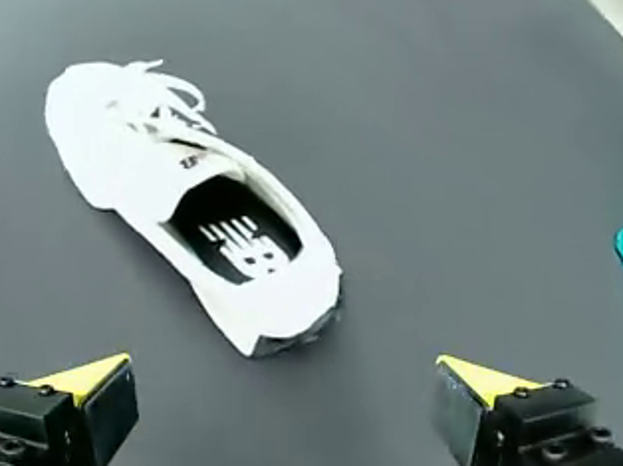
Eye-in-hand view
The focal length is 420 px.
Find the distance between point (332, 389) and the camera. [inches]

about 11.1 inches

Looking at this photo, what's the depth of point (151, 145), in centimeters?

about 23.7 centimeters

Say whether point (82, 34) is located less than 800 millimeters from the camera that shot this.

yep

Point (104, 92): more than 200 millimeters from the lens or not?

yep

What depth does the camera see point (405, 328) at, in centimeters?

about 29.8 centimeters

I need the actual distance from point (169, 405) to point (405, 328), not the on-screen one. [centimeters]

about 18.0 centimeters

